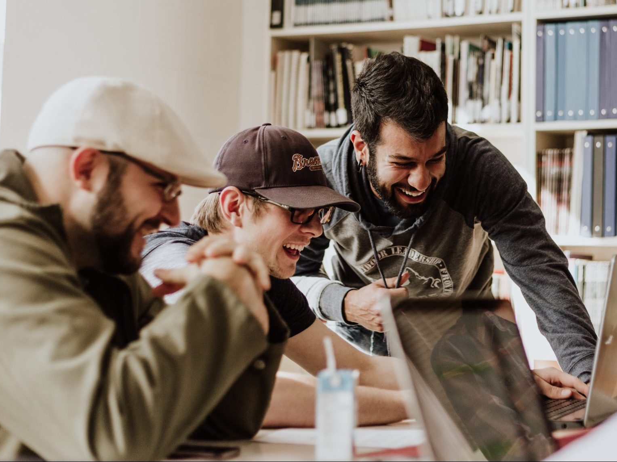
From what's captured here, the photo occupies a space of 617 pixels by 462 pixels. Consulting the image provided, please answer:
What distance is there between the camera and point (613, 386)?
1253 millimetres

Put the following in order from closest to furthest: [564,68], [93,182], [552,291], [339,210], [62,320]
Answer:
[62,320] → [93,182] → [552,291] → [339,210] → [564,68]

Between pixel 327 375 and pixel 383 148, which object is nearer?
pixel 327 375

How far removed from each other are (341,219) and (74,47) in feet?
3.32

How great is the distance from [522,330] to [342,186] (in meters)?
1.03

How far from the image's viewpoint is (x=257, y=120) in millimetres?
3202

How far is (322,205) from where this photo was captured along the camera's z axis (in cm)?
155

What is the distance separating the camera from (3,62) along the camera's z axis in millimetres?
2234

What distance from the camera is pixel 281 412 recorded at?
1.23 metres

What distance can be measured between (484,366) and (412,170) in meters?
0.82

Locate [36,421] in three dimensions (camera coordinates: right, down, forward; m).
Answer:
(-0.27, 0.19, 0.79)

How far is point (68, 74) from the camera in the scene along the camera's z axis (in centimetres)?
242

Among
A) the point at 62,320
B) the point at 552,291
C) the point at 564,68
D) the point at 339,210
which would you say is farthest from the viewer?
the point at 564,68

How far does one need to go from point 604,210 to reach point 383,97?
1.16 metres

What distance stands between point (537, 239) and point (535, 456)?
37.6 inches

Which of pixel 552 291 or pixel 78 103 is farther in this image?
pixel 552 291

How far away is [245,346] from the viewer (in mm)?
874

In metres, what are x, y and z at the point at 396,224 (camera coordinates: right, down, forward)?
(0.23, -0.02, 2.05)

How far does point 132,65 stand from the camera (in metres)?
2.68

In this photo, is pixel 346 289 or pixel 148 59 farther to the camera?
pixel 148 59

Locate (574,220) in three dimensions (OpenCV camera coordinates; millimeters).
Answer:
(922, -36, 2701)

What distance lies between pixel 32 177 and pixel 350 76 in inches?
86.2

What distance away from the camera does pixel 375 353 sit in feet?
7.59
